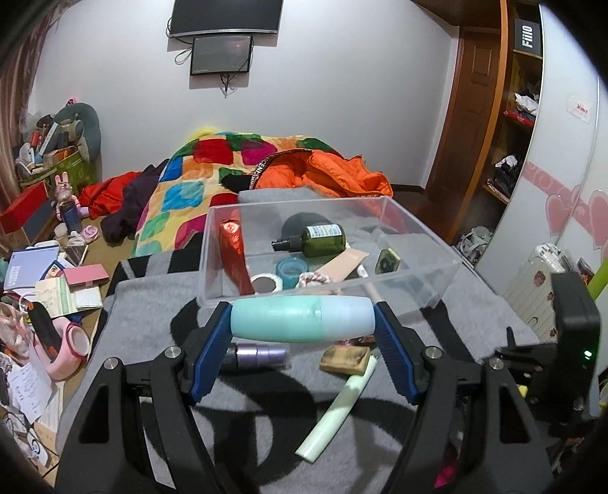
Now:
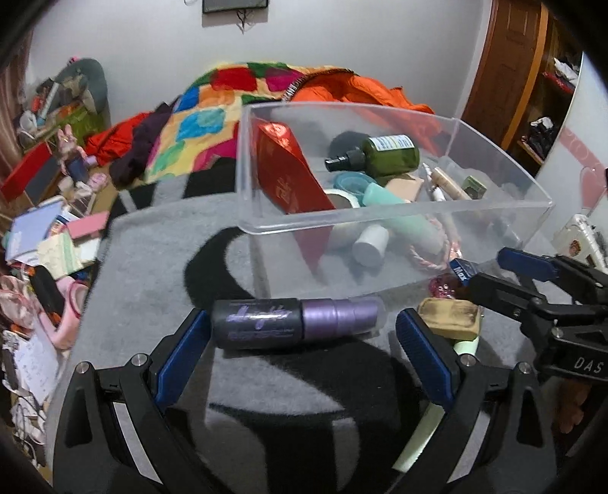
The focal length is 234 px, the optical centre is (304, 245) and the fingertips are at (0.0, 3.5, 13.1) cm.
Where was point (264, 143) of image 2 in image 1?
[222, 237]
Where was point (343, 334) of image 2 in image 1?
[264, 366]
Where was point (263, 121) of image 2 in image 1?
[223, 219]
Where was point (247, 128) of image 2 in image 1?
[211, 222]
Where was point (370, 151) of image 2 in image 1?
[305, 237]
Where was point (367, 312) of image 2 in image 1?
[277, 353]
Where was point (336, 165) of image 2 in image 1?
[279, 247]
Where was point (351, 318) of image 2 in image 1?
[266, 356]
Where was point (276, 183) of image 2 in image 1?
[231, 267]
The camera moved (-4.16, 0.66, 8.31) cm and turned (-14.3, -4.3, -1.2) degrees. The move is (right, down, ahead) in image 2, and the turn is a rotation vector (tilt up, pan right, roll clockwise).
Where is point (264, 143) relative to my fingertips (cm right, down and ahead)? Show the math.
In image 1: (222, 237)
Lens distortion: too large to triangulate
Depth ≈ 17.0 cm
Right of the camera ≈ -3.1 cm
Down from the camera ≈ -8.0 cm
From the fingertips = (right, down, depth) - fingertips = (-3.1, -8.0, 17.0) - (0.0, 3.5, 13.1) = (-3.1, -11.5, 3.9) cm
Would the fingertips close on that exact spot? no
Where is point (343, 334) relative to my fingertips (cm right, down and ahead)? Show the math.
In image 1: (264, 366)
Lens distortion: too large to triangulate
Depth ≈ 11.2 cm
Right of the camera ≈ 2.0 cm
Down from the camera ≈ 4.6 cm
From the fingertips = (right, down, depth) - fingertips = (2.0, 4.6, 11.2) - (0.0, 3.5, 13.1) = (2.0, 1.1, -1.9) cm
Would the fingertips close on that exact spot? maybe
